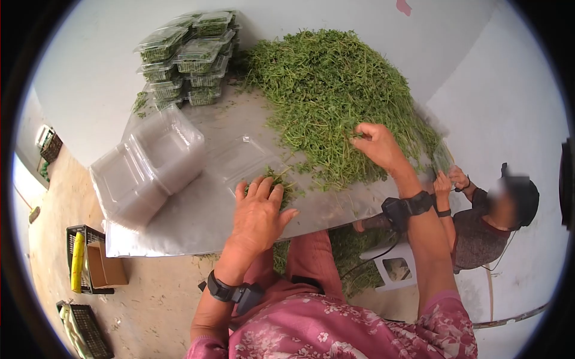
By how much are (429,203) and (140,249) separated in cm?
57.7

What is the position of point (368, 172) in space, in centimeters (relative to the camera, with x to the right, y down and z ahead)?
(21.6, -3.5, 50.3)

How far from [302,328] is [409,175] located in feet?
1.03

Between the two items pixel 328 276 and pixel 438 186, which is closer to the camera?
pixel 328 276

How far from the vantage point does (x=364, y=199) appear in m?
0.47

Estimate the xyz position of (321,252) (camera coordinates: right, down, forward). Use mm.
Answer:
(82, 199, 516)

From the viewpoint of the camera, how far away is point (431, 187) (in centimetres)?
59.7

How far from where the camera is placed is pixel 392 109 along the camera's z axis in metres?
0.66

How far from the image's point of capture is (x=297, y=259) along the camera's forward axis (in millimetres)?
539

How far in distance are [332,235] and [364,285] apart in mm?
464

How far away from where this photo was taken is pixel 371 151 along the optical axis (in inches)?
11.84

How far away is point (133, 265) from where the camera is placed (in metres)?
0.82

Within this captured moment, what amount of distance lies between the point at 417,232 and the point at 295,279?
1.195 feet

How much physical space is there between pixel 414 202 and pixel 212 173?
42.2 centimetres

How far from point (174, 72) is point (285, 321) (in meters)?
0.61

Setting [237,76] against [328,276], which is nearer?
[328,276]

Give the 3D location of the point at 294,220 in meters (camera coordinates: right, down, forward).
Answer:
(0.000, 0.078, 0.400)

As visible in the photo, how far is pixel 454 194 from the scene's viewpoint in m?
1.28

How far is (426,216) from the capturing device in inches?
10.66

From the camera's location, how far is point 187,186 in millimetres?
371
